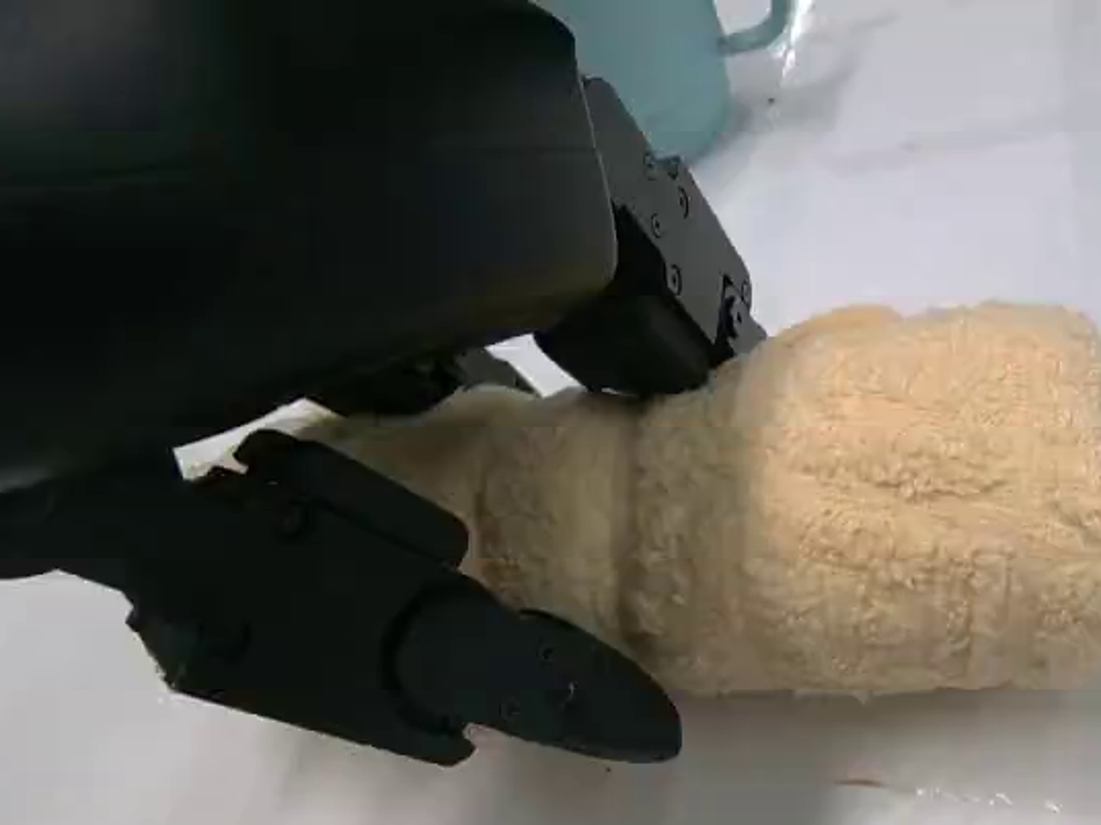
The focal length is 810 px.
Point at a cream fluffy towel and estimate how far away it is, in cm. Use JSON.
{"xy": [894, 503], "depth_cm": 11.1}
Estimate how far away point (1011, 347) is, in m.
0.117
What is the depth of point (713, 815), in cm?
14.5
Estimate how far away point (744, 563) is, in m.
0.116
